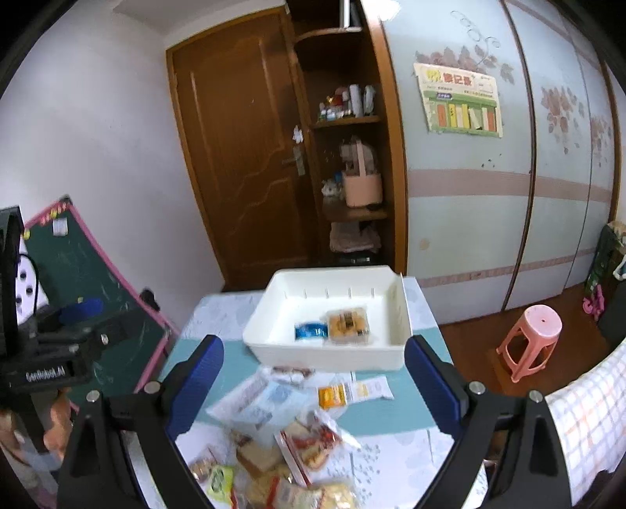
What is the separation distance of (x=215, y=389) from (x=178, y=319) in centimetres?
104.7

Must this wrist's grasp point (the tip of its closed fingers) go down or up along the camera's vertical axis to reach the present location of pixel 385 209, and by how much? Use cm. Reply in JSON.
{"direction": "up", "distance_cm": 30.0}

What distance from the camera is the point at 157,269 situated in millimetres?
1141

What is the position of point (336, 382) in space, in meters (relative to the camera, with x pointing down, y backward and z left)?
(0.212, -0.412, -0.043)

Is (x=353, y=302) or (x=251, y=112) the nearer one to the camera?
(x=353, y=302)

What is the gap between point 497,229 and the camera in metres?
0.916

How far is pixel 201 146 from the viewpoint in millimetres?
1365

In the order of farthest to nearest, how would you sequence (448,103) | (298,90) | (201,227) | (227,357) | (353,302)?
(201,227), (298,90), (448,103), (353,302), (227,357)

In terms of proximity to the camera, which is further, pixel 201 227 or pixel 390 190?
pixel 201 227

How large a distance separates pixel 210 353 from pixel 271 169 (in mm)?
1540

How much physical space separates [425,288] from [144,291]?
4.147 feet

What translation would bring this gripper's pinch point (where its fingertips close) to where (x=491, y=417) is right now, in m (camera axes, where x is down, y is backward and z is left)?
(0.010, 0.081, -0.055)

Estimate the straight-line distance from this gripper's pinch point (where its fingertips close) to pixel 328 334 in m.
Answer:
0.393

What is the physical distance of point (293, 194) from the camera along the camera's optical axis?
5.040ft

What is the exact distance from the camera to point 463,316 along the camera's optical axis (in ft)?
4.005

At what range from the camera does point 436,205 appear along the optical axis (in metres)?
0.893

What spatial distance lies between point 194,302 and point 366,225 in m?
1.232

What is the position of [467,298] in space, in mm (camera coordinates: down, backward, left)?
(165, -1145, -869)

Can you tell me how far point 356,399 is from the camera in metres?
0.353

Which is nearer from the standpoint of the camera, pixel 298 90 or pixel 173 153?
pixel 298 90

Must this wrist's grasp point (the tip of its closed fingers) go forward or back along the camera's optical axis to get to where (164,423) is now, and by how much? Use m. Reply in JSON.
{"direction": "back", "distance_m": 0.076}

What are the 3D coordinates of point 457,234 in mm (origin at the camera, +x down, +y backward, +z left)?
(-160, -953, -667)

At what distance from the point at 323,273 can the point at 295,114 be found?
1.183 metres

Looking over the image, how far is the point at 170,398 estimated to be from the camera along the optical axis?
63mm

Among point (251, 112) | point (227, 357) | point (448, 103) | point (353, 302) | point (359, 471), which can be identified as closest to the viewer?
point (359, 471)

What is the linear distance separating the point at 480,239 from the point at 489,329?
0.593 m

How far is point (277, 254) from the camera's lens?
1787mm
